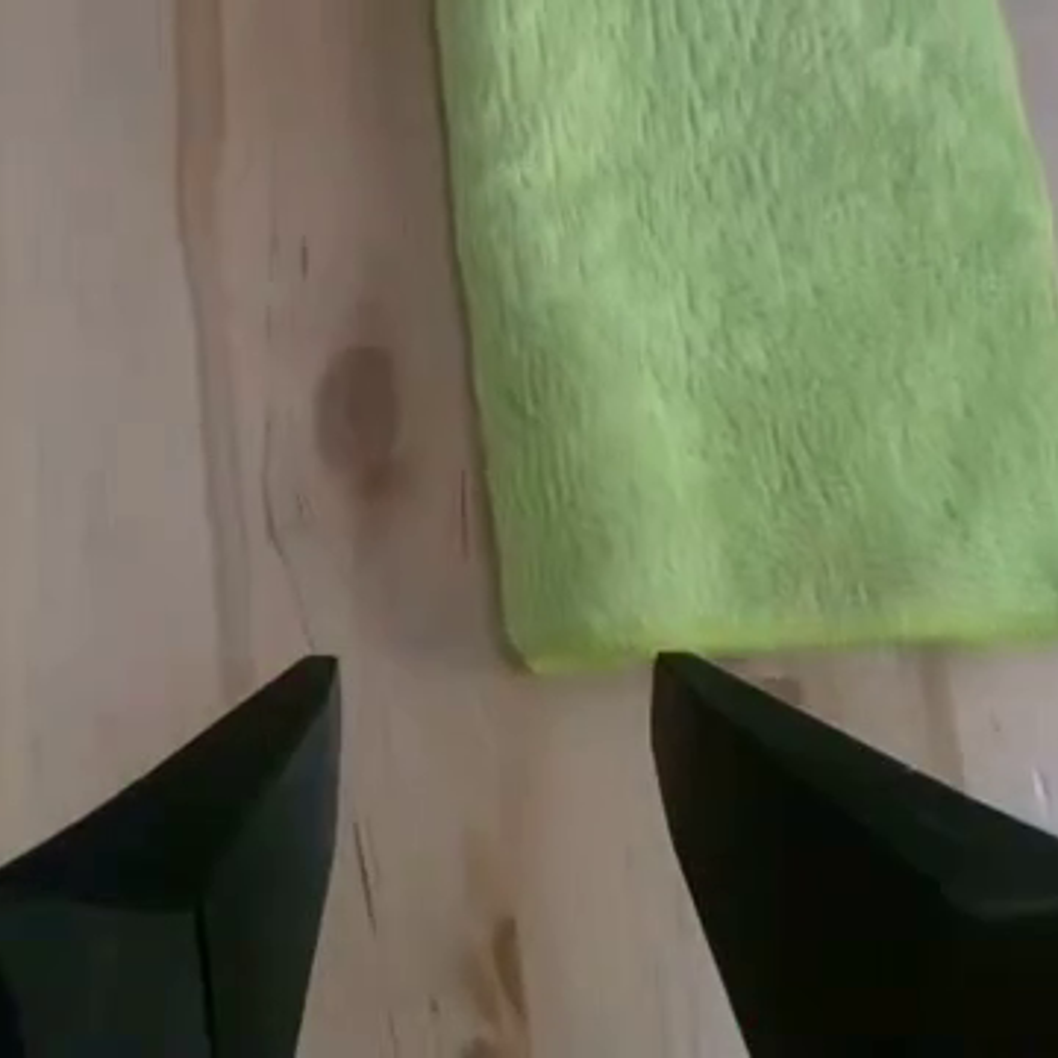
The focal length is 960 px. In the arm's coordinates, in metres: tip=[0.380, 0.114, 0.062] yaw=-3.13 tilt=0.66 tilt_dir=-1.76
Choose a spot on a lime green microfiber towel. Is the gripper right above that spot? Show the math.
Lime green microfiber towel: pixel (794, 451)
Going straight down, the gripper lands at: (414, 741)
Error right in the picture ≈ 0.084 m
Error up in the picture ≈ 0.062 m
Picture right, in the arm's axes = (cos(yaw), sin(yaw)) = (cos(-3.13), sin(-3.13)) = (-1.000, -0.012)
Picture up, in the arm's axes = (-sin(yaw), cos(yaw)) = (0.012, -1.000)
Move = error right × picture right + error up × picture up = 0.084 × (-1.000, -0.012) + 0.062 × (0.012, -1.000) = (-0.083, -0.063) m
New position = tip + move = (0.380, 0.114) + (-0.083, -0.063) = (0.297, 0.051) m
Distance to move = √((-0.083)² + (-0.063)²) = 0.104 m
Lined up (within 0.02 m)? 0.104 ≥ 0.02, so no
